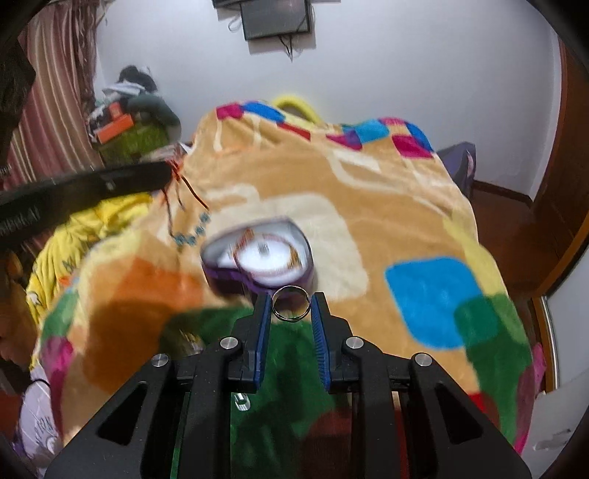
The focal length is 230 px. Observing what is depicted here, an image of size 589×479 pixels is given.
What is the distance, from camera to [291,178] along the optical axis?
311 mm

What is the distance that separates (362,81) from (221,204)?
1254 millimetres

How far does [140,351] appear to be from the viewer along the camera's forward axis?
0.139 m

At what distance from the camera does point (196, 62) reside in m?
1.087

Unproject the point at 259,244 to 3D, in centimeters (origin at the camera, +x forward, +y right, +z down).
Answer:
(21.7, -2.6, 0.0)

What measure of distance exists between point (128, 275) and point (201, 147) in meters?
0.501

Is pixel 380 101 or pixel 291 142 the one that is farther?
pixel 380 101

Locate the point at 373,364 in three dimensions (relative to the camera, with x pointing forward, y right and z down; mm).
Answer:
(63, 28, 40)

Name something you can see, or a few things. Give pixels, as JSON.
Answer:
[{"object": "silver ring", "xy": [291, 287]}]

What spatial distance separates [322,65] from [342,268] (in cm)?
133.3

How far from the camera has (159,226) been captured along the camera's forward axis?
277mm

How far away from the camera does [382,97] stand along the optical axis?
1058mm

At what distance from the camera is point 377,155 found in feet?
1.844

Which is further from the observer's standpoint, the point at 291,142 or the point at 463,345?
the point at 291,142

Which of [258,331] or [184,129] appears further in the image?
[184,129]

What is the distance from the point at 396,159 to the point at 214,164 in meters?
0.470

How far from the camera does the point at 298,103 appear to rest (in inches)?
46.91

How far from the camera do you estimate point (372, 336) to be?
0.148 meters
